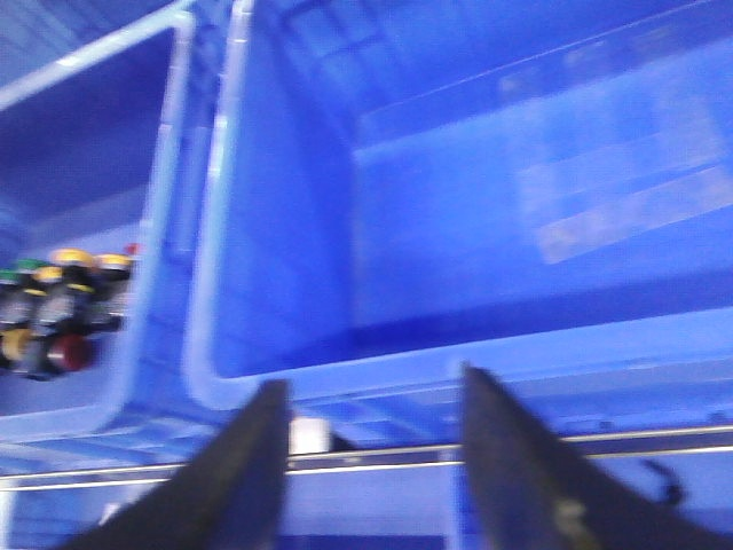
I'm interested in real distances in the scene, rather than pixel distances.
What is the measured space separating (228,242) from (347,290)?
0.135 metres

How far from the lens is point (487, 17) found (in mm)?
431

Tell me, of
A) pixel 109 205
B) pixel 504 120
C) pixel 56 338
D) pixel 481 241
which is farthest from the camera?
pixel 109 205

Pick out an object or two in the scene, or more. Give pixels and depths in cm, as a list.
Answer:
- large empty blue box [481,195]: 43.5 cm

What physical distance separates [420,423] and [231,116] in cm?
22.1

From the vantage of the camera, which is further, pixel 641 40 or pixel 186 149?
pixel 641 40

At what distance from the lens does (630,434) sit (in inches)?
11.98

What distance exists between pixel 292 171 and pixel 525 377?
24.5cm

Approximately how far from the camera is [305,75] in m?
0.456

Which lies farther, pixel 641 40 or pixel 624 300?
pixel 641 40

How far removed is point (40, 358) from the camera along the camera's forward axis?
0.512 m

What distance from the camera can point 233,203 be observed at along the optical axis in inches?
13.07

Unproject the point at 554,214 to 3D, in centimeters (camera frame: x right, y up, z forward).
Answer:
(13.1, 3.4, 40.0)

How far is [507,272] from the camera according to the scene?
398 millimetres

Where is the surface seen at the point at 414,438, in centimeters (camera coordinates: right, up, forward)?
(2.6, -10.5, 33.7)

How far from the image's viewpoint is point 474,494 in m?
0.107

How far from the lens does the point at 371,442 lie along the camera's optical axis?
356 mm

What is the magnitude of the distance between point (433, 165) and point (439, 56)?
8.9 centimetres
